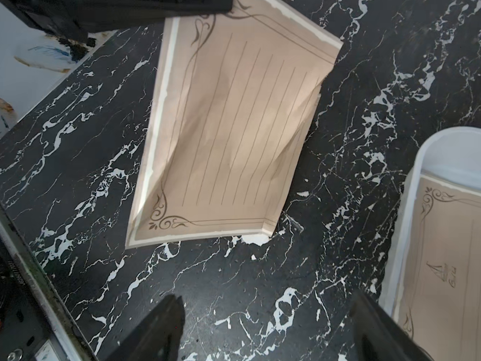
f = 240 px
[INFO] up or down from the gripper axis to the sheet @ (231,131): up
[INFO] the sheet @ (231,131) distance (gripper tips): 0.124 m
